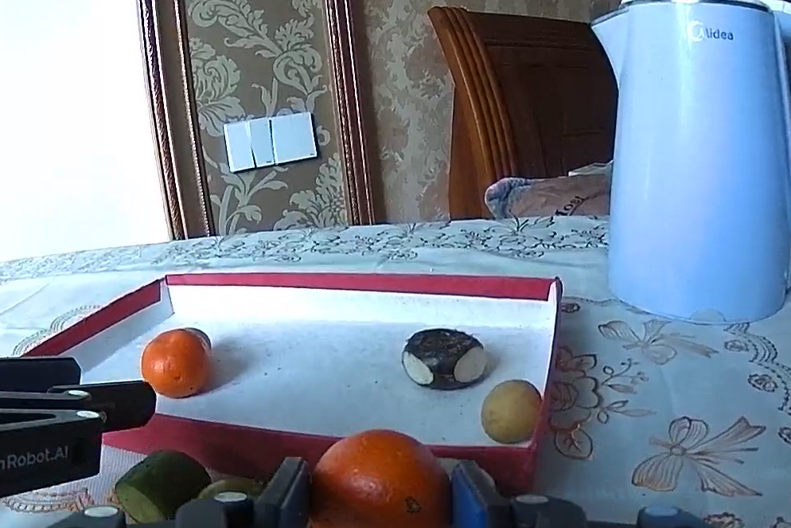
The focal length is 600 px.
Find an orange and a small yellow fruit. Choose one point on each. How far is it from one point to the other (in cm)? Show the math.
Orange: at (381, 493), depth ≈ 12.6 cm
Small yellow fruit: at (514, 403), depth ≈ 26.2 cm
Offset in the image plane ≈ 6.1 cm
Depth offset = 26.2 − 12.6 = 13.6 cm
Total distance = √(offset in the image plane² + depth offset²) = √(6.1² + 13.6²) = 14.9 cm
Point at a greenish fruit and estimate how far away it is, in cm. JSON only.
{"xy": [165, 479], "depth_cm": 22.6}
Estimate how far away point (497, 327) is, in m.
0.384
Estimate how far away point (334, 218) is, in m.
1.174
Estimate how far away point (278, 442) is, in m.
0.242
